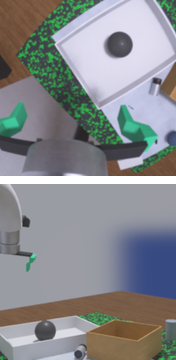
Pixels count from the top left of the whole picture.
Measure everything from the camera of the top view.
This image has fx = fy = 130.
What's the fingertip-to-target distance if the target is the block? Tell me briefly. I'd put it at 39.2 cm.
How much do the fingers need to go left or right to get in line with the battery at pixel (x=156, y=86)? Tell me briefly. It comes to 22.3 cm right.
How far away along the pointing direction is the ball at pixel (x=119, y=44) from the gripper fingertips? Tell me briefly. Still 17.8 cm.
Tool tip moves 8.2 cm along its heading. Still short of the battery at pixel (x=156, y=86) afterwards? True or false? True
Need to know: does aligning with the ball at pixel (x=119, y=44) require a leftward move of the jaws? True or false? False
